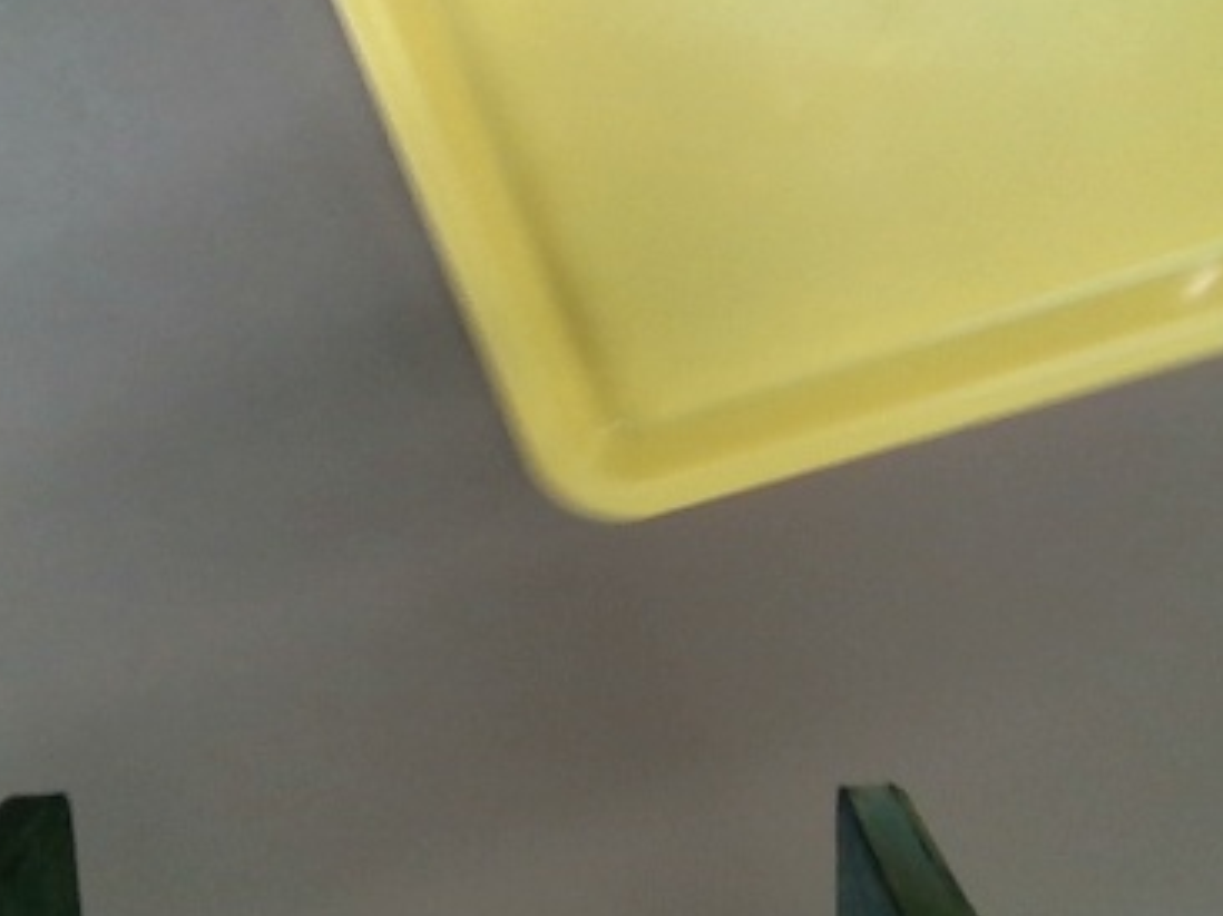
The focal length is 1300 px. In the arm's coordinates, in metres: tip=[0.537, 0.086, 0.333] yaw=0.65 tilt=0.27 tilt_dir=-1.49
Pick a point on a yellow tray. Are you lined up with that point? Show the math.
Yellow tray: pixel (917, 31)
Where the gripper would land: (640, 193)
Error right in the image ≈ 0.095 m
Error up in the image ≈ 0.060 m
Image right, in the arm's axes = (cos(yaw), sin(yaw)) = (cos(0.65), sin(0.65)) = (0.796, 0.605)
Image up, in the arm's axes = (-sin(yaw), cos(yaw)) = (-0.605, 0.796)
Move = error right * image right + error up * image up = 0.095 * (0.796, 0.605) + 0.060 * (-0.605, 0.796) = (0.039, 0.105) m
New position = tip + move = (0.537, 0.086) + (0.039, 0.105) = (0.576, 0.191) m
Length of the move = sqrt(0.039^2 + 0.105^2) = 0.112 m
Lined up (within 0.02 m)? 0.112 >= 0.02, so no
